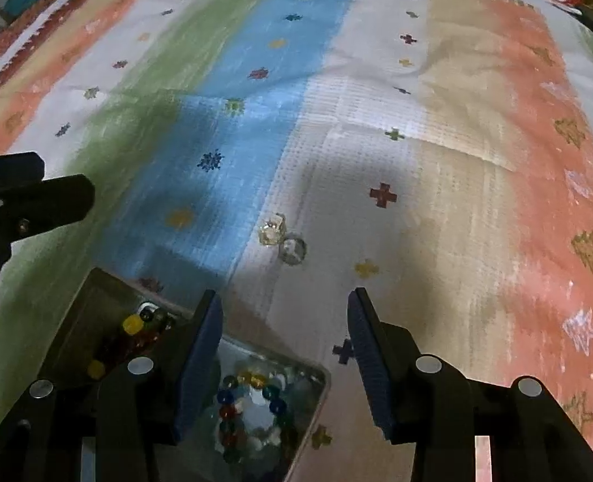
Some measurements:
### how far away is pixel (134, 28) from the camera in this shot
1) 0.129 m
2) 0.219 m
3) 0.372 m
3) 0.372 m

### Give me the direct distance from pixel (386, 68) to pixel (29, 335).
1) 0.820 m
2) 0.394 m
2) 0.394 m

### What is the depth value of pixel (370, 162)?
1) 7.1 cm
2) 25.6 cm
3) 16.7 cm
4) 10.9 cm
2) 25.6 cm

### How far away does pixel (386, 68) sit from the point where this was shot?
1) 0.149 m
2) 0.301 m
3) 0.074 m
2) 0.301 m

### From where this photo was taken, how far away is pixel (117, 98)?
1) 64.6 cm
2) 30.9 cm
2) 30.9 cm

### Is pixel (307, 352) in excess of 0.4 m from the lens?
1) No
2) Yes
1) No

